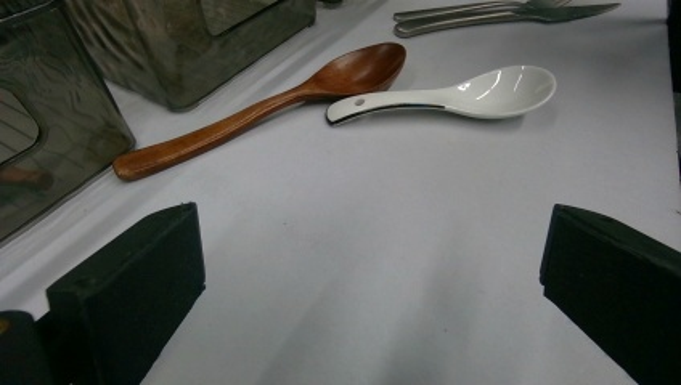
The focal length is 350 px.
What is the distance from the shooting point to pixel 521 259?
0.153 m

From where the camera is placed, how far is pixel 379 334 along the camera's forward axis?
0.427 feet

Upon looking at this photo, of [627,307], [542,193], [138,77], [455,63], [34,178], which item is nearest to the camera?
[627,307]

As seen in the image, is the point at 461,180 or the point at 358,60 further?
the point at 358,60

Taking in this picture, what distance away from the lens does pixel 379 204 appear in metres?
0.169

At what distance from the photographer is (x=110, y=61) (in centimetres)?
20.7

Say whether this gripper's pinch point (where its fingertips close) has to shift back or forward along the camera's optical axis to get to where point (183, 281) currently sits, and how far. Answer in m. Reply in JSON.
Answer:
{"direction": "back", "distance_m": 0.040}

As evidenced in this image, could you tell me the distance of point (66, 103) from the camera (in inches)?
5.85

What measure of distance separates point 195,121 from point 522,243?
186mm

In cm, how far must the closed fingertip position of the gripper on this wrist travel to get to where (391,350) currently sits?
5.3

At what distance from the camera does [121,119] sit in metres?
0.176

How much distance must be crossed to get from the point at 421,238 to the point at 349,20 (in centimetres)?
21.6

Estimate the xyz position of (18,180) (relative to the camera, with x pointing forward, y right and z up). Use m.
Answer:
(0.144, -0.134, 0.005)

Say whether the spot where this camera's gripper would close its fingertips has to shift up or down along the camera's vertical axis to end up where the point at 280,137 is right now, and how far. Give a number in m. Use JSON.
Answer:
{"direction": "up", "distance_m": 0.039}

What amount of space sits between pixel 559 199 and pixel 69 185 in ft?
0.784

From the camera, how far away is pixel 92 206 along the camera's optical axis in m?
0.162

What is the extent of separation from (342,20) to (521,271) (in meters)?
0.242

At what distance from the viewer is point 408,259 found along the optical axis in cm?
15.1

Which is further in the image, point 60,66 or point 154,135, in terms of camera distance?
point 154,135

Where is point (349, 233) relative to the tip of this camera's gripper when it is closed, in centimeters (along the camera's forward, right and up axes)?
(4.4, -0.6, -1.1)

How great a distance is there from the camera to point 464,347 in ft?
0.420

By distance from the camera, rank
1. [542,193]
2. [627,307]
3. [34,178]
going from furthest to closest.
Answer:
[542,193]
[34,178]
[627,307]

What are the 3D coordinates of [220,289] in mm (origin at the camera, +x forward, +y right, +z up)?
(139, -48, -39)

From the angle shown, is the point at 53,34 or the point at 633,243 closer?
the point at 633,243

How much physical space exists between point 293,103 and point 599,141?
0.182 meters

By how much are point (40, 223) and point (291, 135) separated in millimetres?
124

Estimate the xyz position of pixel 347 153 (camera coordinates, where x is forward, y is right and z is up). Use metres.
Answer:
(0.191, 0.004, 0.022)
